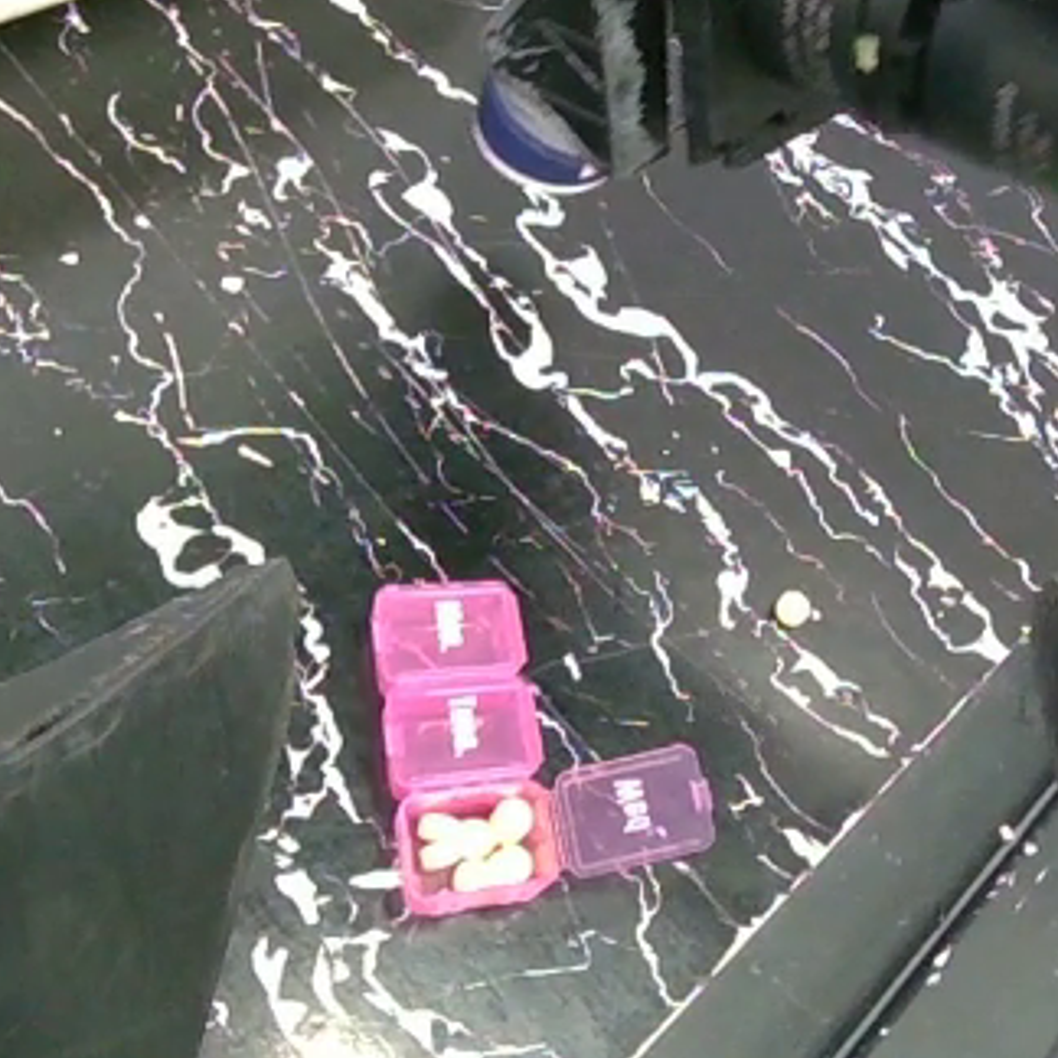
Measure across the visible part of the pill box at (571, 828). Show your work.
Actual span ≈ 8.1 cm
Edge pixels: (396, 858), (709, 806)
Apparent span = sqrt((709 - 396)^2 + (858 - 806)^2) = 317 px
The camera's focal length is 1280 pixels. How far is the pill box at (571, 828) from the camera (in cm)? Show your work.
Distance from the camera = focal length * actual span / apparent span = 1280 * 8.1 / 317 = 32.7 cm
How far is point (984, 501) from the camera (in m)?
0.471
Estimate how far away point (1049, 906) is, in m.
0.388
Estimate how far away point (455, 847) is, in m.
0.324
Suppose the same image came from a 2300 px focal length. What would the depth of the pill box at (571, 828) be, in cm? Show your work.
Distance from the camera = focal length * actual span / apparent span = 2300 * 8.1 / 317 = 58.8 cm
